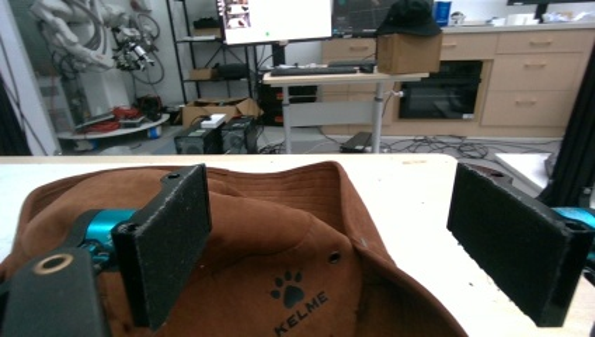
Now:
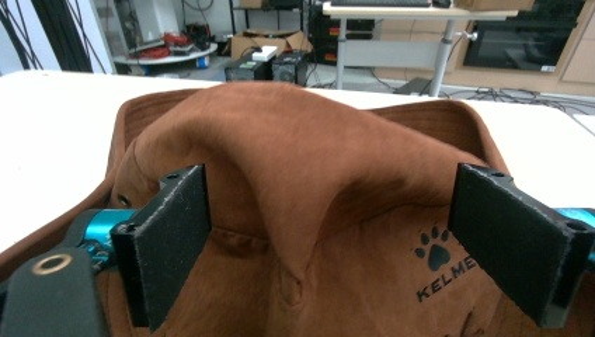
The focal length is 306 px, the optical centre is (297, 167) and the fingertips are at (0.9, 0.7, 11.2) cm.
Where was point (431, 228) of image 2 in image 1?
[284, 272]
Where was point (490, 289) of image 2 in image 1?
[344, 319]
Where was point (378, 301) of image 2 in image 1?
out of view
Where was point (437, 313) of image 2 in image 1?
out of view
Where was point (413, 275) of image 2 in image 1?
[269, 314]
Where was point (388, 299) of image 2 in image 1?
out of view
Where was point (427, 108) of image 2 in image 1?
[319, 169]
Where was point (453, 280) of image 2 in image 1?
[309, 314]
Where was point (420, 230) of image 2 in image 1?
[273, 275]
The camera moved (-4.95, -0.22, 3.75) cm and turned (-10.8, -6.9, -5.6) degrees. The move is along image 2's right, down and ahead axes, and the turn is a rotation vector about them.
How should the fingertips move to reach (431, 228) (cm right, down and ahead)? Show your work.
Same point in image 1: (284, 272)
Lens distortion: small
Corrected for the turn = (284, 272) rotated by (10.8, 6.9, 5.6) degrees = (314, 211)
Disparity in x = 314 − 431 = -117 px
Pixels from centre = 314 − 297 = 17 px
Depth = (focal length × move right − pixels from centre × move ahead) ÷ disparity = (306 × (-4.95) − 17 × 3.75) ÷ (-117) = (-1514.7 − 63.75) ÷ (-117) = -1578.45 ÷ (-117) = 13.5 cm
Right of the camera = (x − centre x) × depth ÷ focal length = (431 − 297) × 13.5 ÷ 306 = 5.9 cm
Down from the camera = (y − centre y) × depth ÷ focal length = (228 − 167) × 13.5 ÷ 306 = 2.7 cm
From the fingertips = (right, down, depth) − fingertips = (5.9, 2.7, 13.5) − (0.9, 0.7, 11.2) = (5.0, 2.0, 2.3) cm
Between the fingers? no
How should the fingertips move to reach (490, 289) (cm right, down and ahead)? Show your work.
Same point in image 1: (344, 319)
Lens distortion: small
Corrected for the turn = (344, 319) rotated by (10.8, 6.9, 5.6) degrees = (366, 260)
Disparity in x = 366 − 490 = -124 px
Pixels from centre = 366 − 297 = 69 px
Depth = (focal length × move right − pixels from centre × move ahead) ÷ disparity = (306 × (-4.95) − 69 × 3.75) ÷ (-124) = (-1514.7 − 258.75) ÷ (-124) = -1773.45 ÷ (-124) = 14.3 cm
Right of the camera = (x − centre x) × depth ÷ focal length = (490 − 297) × 14.3 ÷ 306 = 9.0 cm
Down from the camera = (y − centre y) × depth ÷ focal length = (289 − 167) × 14.3 ÷ 306 = 5.7 cm
From the fingertips = (right, down, depth) − fingertips = (9.0, 5.7, 14.3) − (0.9, 0.7, 11.2) = (8.1, 5.0, 3.1) cm
Between the fingers? no
